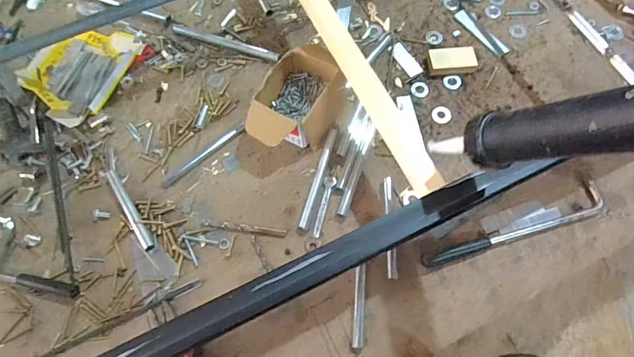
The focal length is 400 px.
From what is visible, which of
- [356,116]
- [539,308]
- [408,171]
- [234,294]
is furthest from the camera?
[539,308]

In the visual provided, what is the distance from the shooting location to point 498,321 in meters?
1.34

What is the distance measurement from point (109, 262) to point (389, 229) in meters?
0.41

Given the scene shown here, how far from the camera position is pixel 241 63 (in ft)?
2.34

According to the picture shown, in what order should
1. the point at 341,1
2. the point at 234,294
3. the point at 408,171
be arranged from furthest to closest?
1. the point at 341,1
2. the point at 408,171
3. the point at 234,294

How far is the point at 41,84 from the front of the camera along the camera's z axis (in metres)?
0.68

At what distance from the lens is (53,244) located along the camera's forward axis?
59.4 centimetres

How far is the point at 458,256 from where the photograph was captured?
0.58m

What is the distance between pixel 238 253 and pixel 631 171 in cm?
62.4

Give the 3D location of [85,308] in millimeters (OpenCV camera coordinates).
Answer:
(-325, 183, 558)

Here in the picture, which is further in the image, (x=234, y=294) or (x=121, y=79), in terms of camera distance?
(x=121, y=79)

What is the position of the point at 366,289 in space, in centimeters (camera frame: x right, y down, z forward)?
(7.0, 15.8, 56.3)

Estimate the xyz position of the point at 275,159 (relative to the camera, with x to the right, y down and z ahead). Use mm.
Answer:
(-67, -30, 648)

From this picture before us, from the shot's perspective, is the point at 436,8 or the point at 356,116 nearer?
the point at 356,116

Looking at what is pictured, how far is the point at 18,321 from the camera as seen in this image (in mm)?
555

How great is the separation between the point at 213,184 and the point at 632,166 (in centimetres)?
66.2

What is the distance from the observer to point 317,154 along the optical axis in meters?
0.65

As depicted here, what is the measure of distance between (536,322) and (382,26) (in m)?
1.16

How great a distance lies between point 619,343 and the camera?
52.30 inches

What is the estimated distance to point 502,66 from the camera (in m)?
0.71

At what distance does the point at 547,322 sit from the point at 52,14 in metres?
1.63

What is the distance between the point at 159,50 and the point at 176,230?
339 millimetres

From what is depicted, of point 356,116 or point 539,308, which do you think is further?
point 539,308
